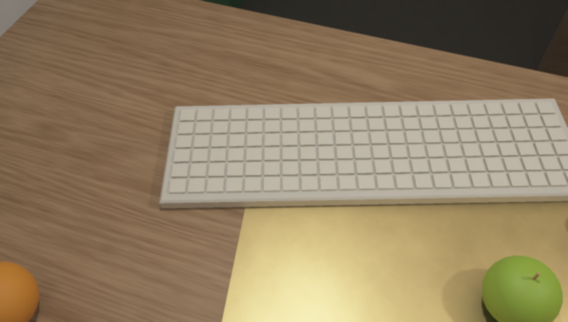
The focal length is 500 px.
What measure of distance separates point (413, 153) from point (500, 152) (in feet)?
0.299

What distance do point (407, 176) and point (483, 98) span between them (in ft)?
0.539

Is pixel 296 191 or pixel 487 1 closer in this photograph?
pixel 296 191

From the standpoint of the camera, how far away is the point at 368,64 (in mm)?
633

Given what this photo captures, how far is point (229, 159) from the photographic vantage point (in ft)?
1.725

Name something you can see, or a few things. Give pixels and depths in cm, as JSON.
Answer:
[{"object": "keyboard", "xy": [366, 153], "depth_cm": 52.7}]

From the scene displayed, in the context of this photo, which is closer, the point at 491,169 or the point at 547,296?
the point at 547,296

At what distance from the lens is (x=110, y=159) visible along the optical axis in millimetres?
552

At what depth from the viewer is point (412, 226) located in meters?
0.494

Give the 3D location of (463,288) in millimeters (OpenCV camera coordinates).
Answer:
(163, 115, 456)

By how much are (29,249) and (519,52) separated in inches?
74.76

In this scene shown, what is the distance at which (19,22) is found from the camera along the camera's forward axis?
697 mm

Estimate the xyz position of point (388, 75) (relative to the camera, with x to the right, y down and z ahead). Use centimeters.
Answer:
(12.9, -10.5, 62.0)

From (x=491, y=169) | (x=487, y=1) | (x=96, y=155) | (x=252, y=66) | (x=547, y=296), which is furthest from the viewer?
(x=487, y=1)

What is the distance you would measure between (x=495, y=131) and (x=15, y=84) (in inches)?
22.44

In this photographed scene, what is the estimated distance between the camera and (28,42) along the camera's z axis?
671 millimetres

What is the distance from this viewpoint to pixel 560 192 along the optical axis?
49.7 cm

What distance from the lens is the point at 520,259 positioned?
415 mm
